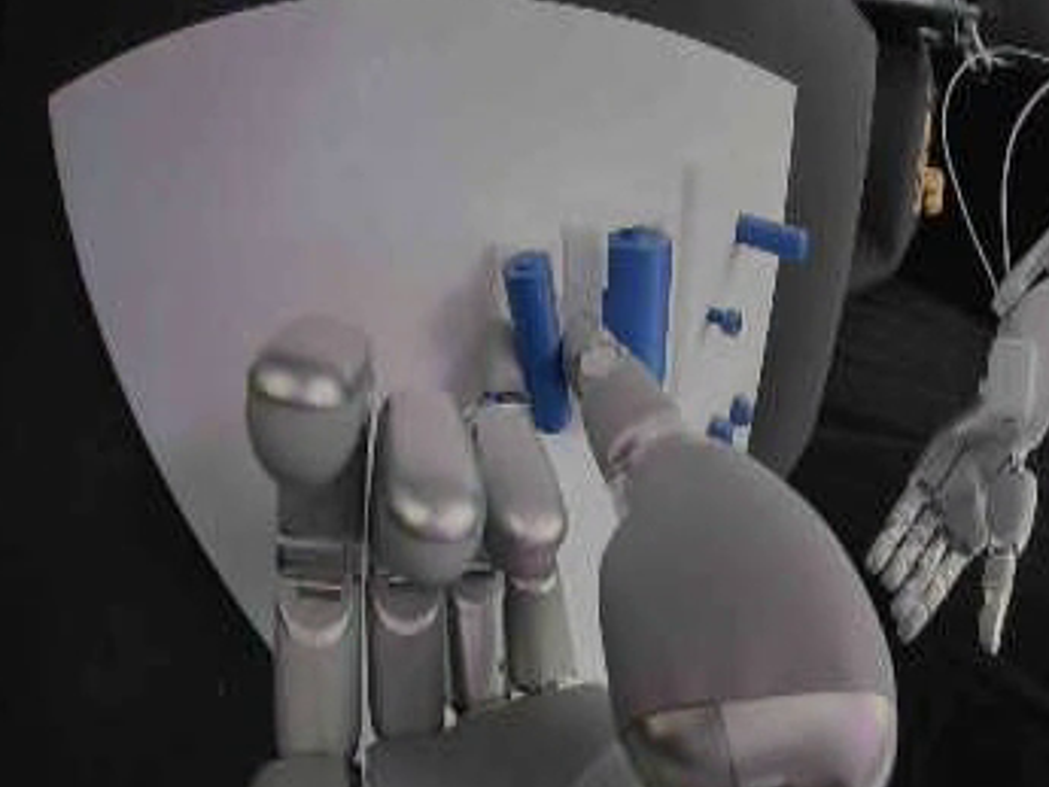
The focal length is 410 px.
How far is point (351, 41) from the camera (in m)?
0.079
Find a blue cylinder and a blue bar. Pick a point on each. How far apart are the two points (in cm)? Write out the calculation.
Blue cylinder: pixel (637, 293), depth ≈ 14.6 cm
Blue bar: pixel (789, 241), depth ≈ 19.9 cm
Offset across the image ≈ 10.8 cm
Depth offset = 19.9 − 14.6 = 5.3 cm
Straight-line distance = √(offset across the image² + depth offset²) = √(10.8² + 5.3²) = 12.0 cm
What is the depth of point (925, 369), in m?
1.487
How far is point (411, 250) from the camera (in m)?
0.114
